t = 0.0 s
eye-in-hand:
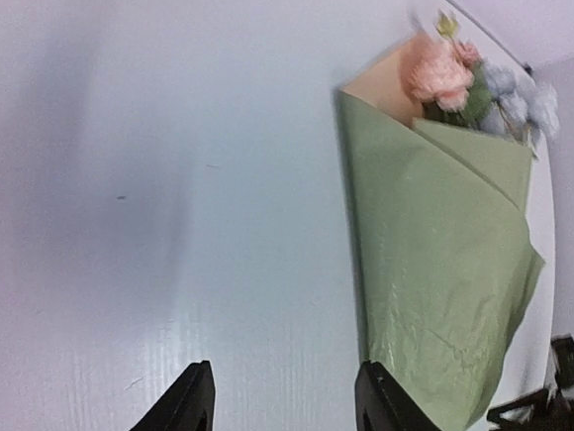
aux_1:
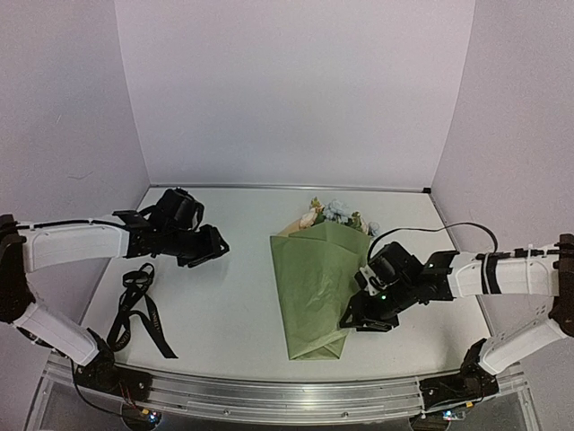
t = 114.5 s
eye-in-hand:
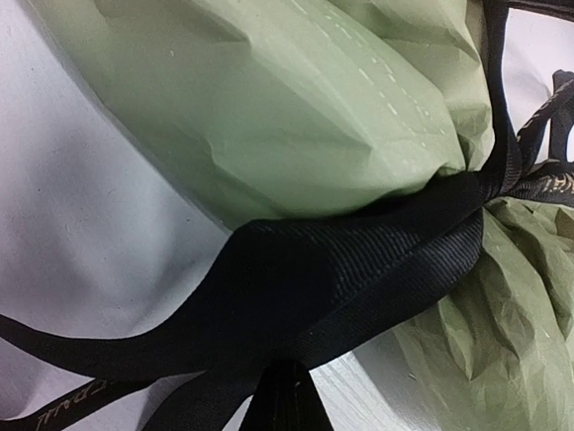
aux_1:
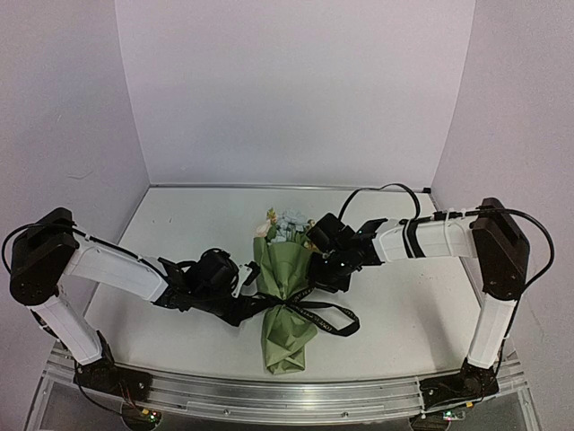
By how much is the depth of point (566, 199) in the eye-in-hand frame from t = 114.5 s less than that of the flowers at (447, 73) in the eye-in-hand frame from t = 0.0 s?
20.6 cm
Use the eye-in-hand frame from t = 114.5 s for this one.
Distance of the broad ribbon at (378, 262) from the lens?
6.6 cm
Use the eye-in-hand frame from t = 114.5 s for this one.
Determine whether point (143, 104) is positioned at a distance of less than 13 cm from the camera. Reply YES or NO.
YES
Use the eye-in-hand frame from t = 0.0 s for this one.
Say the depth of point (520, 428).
24.0 cm
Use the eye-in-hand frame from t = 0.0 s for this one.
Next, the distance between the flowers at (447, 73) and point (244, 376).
32.8 cm
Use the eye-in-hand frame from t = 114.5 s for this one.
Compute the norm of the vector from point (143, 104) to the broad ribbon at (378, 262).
6.7 cm
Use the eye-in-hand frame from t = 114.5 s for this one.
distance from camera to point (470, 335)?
7.6 cm
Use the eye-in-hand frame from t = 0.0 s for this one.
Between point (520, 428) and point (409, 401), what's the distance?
32.1 cm
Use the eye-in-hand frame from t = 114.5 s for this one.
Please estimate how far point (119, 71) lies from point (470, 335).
11.4 cm
